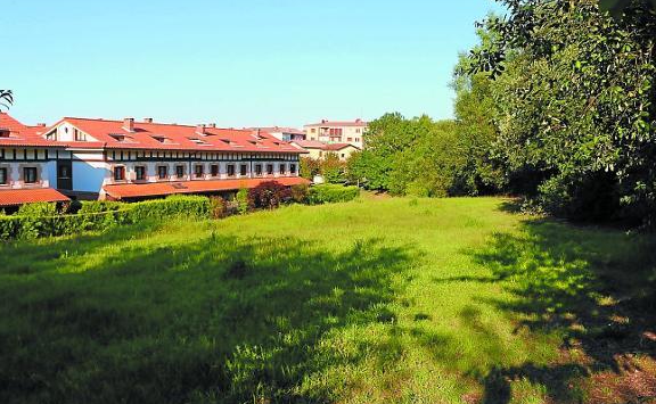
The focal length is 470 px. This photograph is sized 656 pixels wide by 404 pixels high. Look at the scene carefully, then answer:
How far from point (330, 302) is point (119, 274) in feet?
19.9

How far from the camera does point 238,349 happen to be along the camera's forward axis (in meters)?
6.96

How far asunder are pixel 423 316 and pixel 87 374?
5.57 meters

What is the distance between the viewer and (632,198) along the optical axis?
1180cm

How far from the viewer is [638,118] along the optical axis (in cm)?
684

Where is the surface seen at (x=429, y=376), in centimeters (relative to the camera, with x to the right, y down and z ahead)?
(138, 236, 637)

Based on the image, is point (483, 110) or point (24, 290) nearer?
point (24, 290)

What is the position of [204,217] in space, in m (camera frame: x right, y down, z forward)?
(-8.82, 1.15, 34.01)

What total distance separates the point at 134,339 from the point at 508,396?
5.63 metres

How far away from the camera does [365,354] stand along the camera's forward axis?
23.0 ft

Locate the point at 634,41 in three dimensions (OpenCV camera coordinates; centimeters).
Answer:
(460, -240, 704)

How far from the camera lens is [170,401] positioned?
5708 millimetres

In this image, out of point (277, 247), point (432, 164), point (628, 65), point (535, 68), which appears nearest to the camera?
point (628, 65)

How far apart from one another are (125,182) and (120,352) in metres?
37.4

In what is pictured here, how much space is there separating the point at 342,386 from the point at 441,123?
49.0 m

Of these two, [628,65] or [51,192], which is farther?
[51,192]

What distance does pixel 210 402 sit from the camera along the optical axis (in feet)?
18.5

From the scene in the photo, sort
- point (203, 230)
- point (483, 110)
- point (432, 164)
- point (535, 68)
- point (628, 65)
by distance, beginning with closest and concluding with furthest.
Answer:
point (628, 65)
point (535, 68)
point (203, 230)
point (483, 110)
point (432, 164)

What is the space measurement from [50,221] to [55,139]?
76.2 ft

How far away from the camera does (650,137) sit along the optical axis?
7.65 metres

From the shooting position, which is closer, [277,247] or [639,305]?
[639,305]

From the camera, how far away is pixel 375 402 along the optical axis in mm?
5730

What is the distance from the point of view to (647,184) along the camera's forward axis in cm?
947
